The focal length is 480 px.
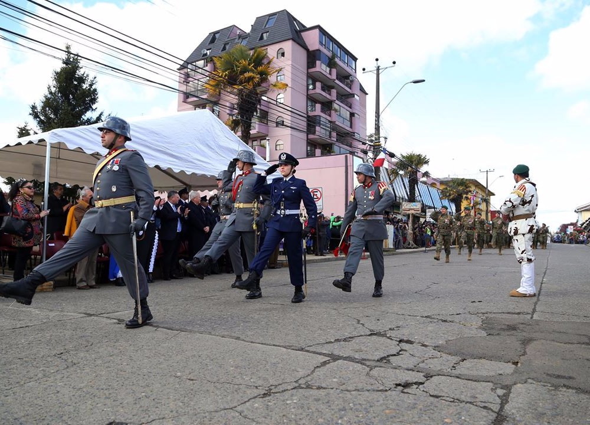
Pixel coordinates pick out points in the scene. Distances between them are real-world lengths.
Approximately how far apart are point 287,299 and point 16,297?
3466 mm

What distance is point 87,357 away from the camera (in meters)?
3.69

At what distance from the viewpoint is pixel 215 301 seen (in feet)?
21.6

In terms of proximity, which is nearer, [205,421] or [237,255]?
[205,421]

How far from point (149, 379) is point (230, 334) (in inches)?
52.2

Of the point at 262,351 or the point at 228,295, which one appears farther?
the point at 228,295

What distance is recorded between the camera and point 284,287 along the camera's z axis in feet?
26.8

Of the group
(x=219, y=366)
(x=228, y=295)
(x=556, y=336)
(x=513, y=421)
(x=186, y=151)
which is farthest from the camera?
(x=186, y=151)

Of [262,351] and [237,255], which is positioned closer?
[262,351]

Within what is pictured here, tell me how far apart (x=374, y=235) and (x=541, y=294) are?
2.86m

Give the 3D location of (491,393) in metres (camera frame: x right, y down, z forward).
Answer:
(1.20, 1.10, 2.90)

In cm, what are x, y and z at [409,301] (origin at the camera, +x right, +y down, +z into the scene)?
(160, 124, 662)

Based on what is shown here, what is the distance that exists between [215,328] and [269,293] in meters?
2.77

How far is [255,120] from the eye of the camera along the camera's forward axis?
44938mm

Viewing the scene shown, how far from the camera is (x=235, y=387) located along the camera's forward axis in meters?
3.01

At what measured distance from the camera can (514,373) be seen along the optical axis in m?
3.30

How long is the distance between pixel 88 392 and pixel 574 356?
11.6 ft

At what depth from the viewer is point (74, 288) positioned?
816 cm

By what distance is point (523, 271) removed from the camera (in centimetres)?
730

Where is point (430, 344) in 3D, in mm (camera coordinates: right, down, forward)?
(1178, 1147, 4137)

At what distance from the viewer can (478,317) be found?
17.7 ft

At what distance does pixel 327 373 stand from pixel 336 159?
2668cm

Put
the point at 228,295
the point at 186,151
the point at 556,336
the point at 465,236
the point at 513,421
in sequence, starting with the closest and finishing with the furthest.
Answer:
1. the point at 513,421
2. the point at 556,336
3. the point at 228,295
4. the point at 186,151
5. the point at 465,236
